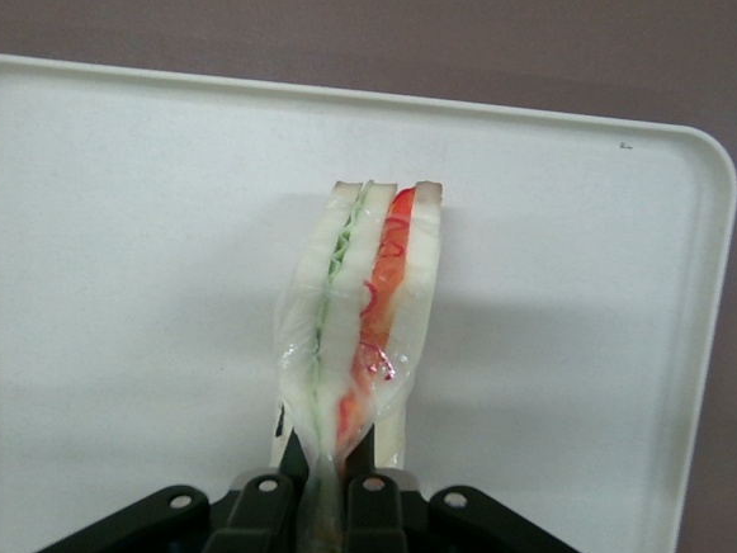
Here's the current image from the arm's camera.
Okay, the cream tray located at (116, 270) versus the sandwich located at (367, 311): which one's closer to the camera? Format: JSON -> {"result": "sandwich"}
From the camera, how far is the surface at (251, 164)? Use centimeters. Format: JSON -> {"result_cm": 23.6}
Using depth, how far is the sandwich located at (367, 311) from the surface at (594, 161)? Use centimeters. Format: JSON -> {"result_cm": 16.1}
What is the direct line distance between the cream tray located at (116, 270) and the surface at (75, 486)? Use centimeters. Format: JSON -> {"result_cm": 11.4}
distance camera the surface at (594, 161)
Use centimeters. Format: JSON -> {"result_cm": 24.4}
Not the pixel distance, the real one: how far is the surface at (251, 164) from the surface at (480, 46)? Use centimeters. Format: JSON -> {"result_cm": 12.3}
